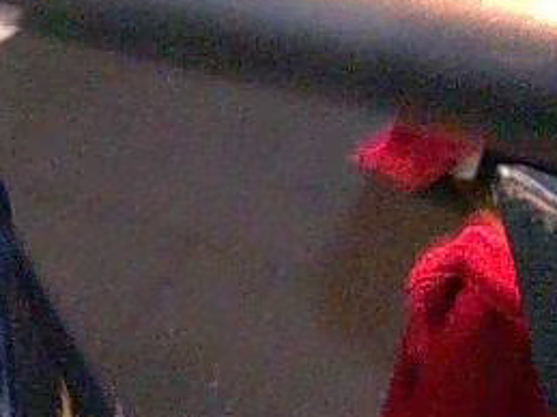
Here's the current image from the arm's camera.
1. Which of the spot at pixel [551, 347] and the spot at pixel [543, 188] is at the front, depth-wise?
the spot at pixel [551, 347]
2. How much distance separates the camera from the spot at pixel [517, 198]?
~5.3 in
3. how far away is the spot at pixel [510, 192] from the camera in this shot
~5.4 in
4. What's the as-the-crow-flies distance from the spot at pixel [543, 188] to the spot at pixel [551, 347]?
~1.4 in
